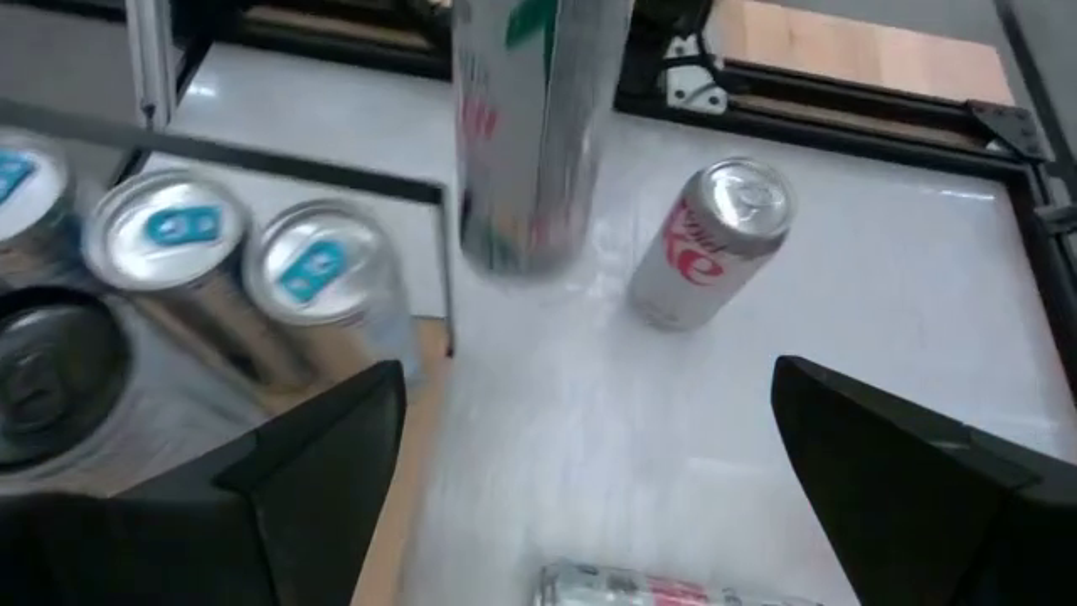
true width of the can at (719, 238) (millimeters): 58
